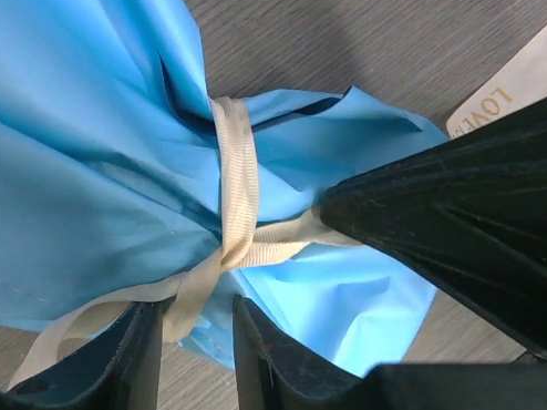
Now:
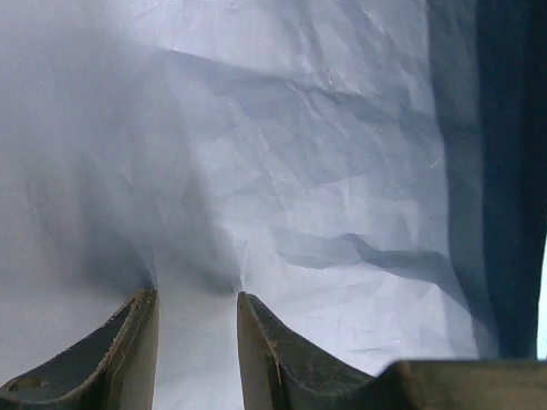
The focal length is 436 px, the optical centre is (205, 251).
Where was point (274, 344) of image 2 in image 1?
on the gripper
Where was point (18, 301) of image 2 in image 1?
out of view
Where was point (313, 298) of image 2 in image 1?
out of view
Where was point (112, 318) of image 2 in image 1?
on the gripper
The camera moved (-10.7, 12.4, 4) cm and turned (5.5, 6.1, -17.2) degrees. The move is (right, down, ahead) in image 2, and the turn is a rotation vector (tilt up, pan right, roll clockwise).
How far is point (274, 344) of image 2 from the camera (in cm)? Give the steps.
In image 1: it moves with the camera, so can't triangulate
Depth by eye: about 9.8 cm
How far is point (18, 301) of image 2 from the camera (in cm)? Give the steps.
In image 1: out of view, so can't triangulate
Depth by eye: about 14.4 cm
